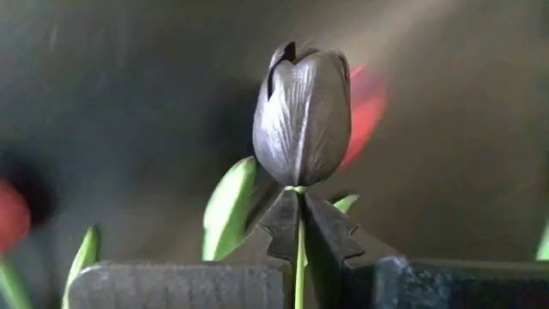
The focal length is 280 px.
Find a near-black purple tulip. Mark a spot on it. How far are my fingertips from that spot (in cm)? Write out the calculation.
Where the fingertips would meet: at (302, 205), depth ≈ 11.0 cm
Near-black purple tulip: at (302, 116), depth ≈ 8.5 cm
Forward = object depth − fingertip depth = 8.5 − 11.0 = -2.5 cm
Right of the fingertips ≈ -0.2 cm
Down from the fingertips ≈ -3.1 cm
Total distance = √(forward² + right² + down²) = √((-2.5)² + (-0.2)² + (-3.1)²) = 4.0 cm
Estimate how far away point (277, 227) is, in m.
0.072
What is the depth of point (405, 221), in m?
0.163
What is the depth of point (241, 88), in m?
0.136
